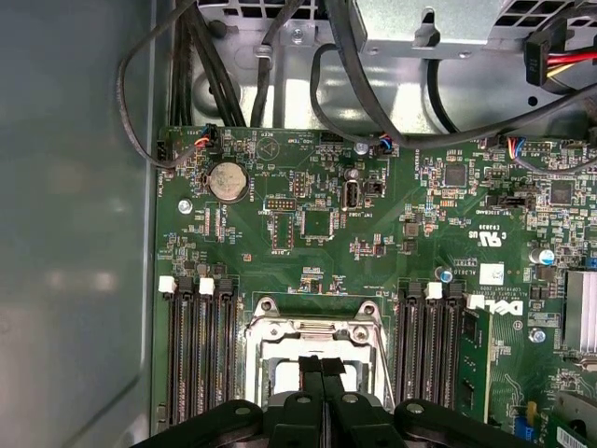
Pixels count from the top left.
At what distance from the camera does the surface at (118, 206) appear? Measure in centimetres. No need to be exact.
approx. 17 centimetres
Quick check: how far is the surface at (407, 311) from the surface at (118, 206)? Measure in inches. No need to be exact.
approx. 6 inches
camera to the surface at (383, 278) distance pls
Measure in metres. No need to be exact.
approx. 0.20 metres
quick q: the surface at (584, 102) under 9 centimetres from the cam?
nope
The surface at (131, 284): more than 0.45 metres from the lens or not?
nope
